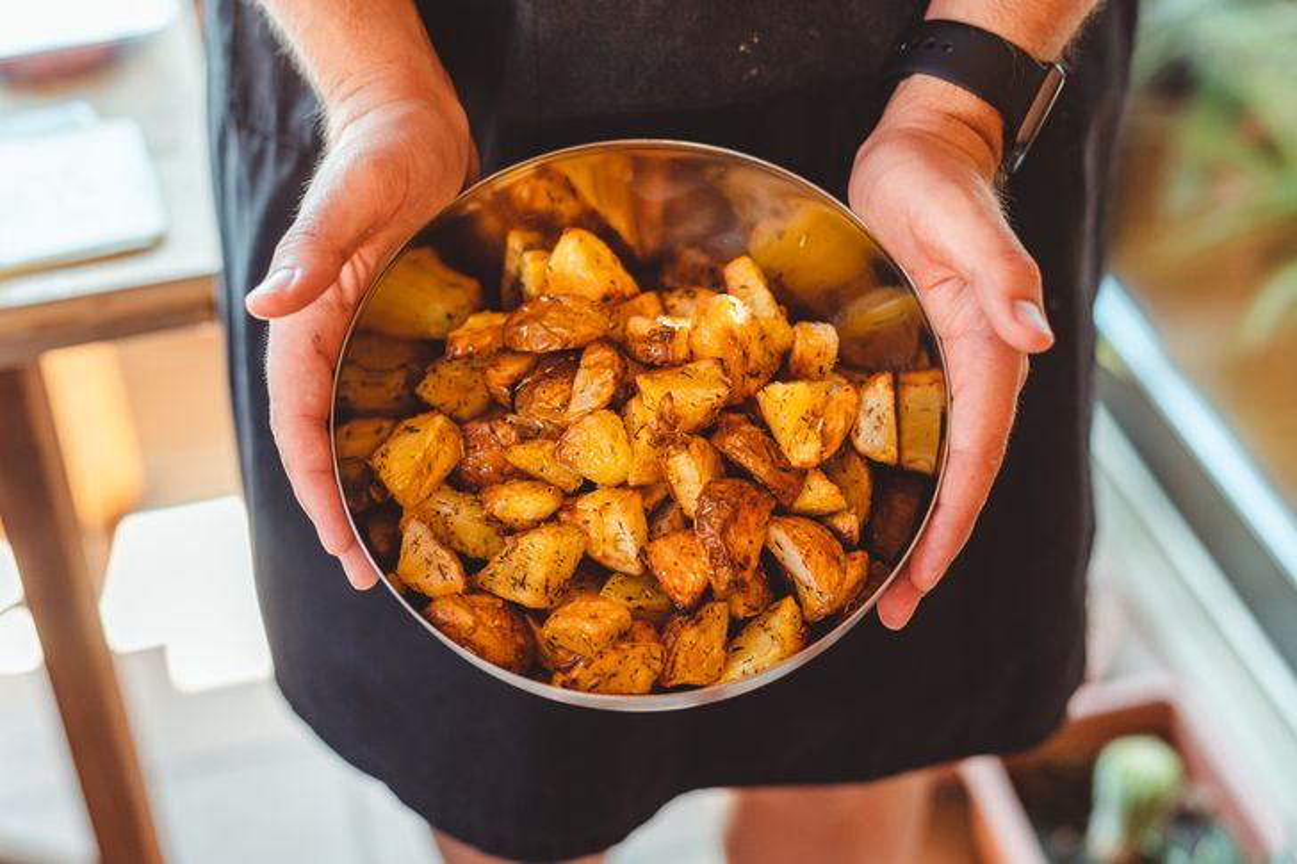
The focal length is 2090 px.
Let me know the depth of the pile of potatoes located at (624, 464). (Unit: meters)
Approx. 0.74 m.

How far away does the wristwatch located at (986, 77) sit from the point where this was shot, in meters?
Approx. 0.80 m.

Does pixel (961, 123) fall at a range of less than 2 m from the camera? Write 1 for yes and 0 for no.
1

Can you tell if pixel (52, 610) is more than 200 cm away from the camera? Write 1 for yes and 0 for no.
0

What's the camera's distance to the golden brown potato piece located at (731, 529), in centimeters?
Approx. 71 cm.

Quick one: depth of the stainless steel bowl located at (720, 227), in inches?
Approx. 30 in.

